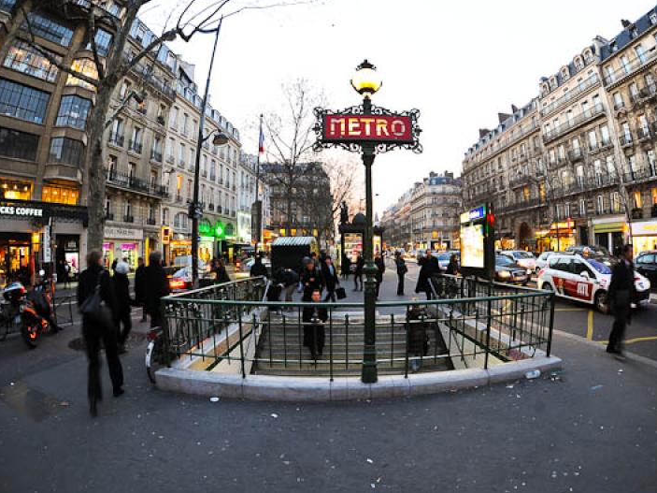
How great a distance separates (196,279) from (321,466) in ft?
37.8

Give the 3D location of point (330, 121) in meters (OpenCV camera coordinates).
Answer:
(0.03, -1.78, 4.85)

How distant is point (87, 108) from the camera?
75.8ft

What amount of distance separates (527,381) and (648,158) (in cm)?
3352

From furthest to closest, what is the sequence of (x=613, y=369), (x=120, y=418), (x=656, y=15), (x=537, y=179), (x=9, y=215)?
(x=537, y=179) → (x=656, y=15) → (x=9, y=215) → (x=613, y=369) → (x=120, y=418)

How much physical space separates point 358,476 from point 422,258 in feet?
29.6

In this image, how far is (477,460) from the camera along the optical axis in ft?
9.85

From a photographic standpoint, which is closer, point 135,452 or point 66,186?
point 135,452

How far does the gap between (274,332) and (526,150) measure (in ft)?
154

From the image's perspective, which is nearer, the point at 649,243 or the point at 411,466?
the point at 411,466

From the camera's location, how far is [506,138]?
48065 mm

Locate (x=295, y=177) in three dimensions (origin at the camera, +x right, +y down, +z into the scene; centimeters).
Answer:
(-251, -539, 2673)

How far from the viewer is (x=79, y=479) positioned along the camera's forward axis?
9.56ft

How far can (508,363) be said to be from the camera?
509 cm

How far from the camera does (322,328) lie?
19.7 ft

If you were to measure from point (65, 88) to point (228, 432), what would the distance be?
2732 cm

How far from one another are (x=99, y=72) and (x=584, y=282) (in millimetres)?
14122

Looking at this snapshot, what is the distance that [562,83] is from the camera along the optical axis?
3633 centimetres

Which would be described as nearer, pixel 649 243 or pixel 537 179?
pixel 649 243

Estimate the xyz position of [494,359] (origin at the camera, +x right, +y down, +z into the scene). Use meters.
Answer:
(3.25, 2.20, 6.54)

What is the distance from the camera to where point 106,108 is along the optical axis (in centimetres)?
835

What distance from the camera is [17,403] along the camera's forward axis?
15.0 feet

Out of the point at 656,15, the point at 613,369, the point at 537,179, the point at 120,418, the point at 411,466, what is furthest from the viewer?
the point at 537,179
